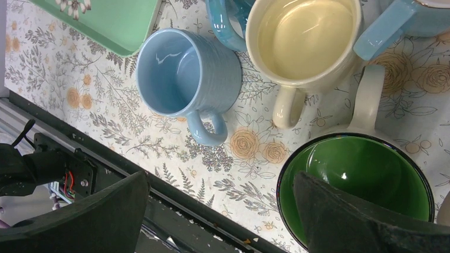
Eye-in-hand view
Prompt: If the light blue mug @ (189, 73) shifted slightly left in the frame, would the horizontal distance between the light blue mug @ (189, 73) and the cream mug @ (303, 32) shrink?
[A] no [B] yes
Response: [A]

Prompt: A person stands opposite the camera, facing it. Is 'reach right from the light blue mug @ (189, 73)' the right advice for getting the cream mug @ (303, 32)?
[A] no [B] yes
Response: [A]

